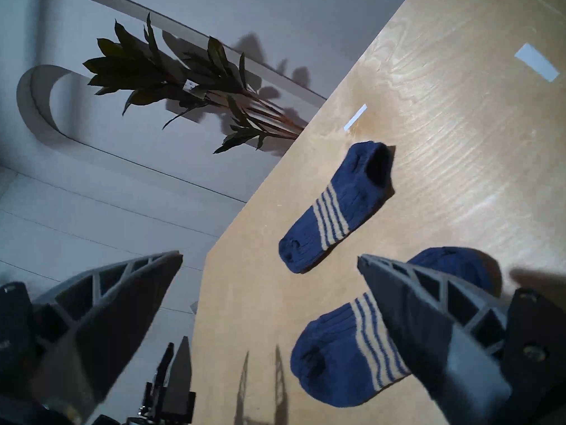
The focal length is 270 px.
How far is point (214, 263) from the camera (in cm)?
73.8
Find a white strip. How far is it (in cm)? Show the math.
Location: (363, 107)
Opposite edges: (344, 130), (366, 104)
Size in the image = sqrt((366 - 344)^2 + (130 - 104)^2) = 34 px
Real size: about 4.4 cm
Distance = focal length * real size / size in the image = 270 * 4.4 / 34 = 34.9 cm
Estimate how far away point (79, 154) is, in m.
2.129
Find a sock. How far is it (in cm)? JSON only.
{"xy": [353, 194], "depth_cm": 28.3}
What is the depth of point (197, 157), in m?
2.318
